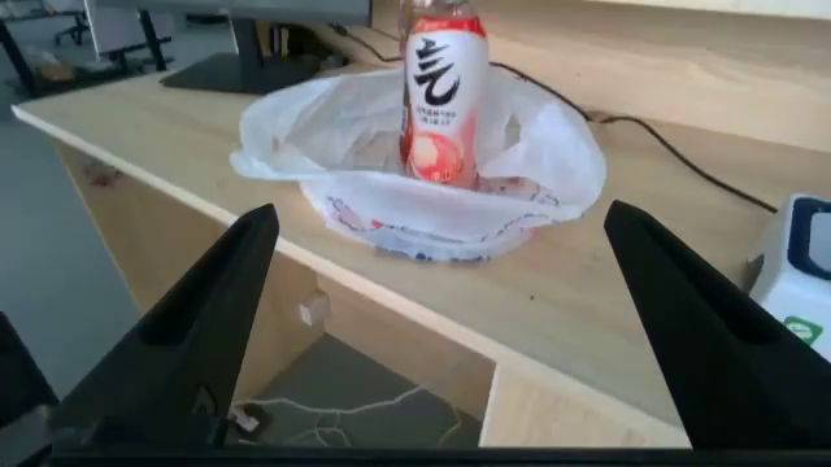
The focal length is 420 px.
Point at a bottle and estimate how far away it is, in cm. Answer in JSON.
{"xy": [446, 53], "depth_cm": 30.7}
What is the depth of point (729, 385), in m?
0.076
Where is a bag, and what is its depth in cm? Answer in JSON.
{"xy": [318, 129], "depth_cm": 46.7}
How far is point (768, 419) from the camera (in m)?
0.067
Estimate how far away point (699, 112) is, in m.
0.581
